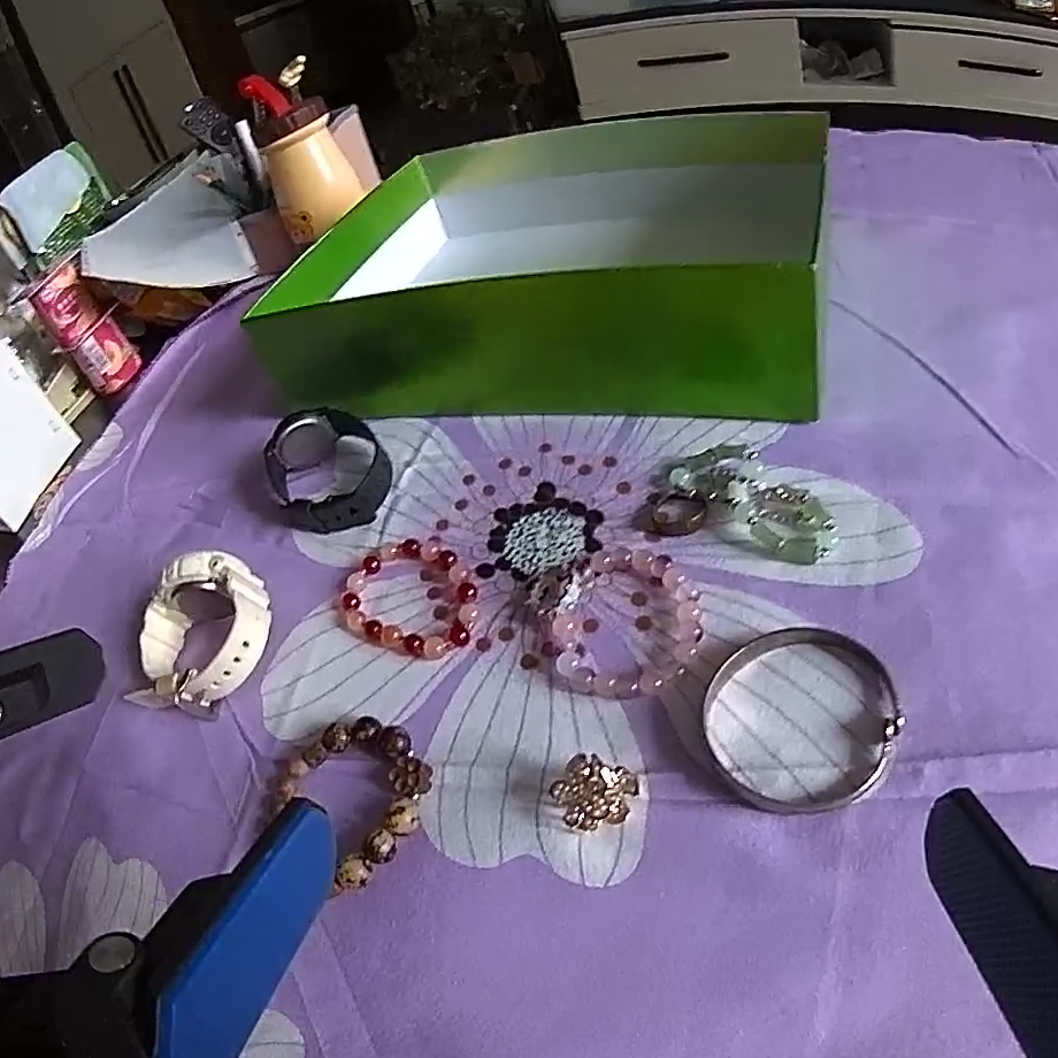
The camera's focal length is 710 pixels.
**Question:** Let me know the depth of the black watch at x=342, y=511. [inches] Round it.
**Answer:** The camera is 11 in from the black watch at x=342, y=511.

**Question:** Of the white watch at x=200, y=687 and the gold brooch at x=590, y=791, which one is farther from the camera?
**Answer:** My answer is the white watch.

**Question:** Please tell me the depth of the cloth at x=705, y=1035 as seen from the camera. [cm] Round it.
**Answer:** The depth is 16 cm.

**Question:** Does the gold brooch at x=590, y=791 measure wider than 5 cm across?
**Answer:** No.

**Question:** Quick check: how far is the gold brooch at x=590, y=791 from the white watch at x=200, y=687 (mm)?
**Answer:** Straight line: 164 mm.

